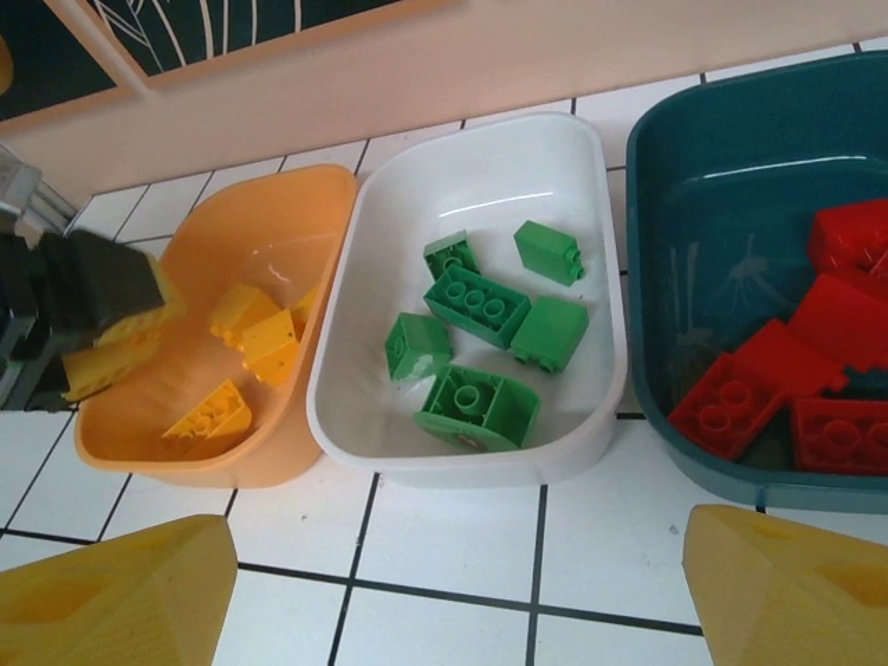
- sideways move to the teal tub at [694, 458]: Right: 4 inches.
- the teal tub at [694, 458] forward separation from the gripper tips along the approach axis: 4 inches.
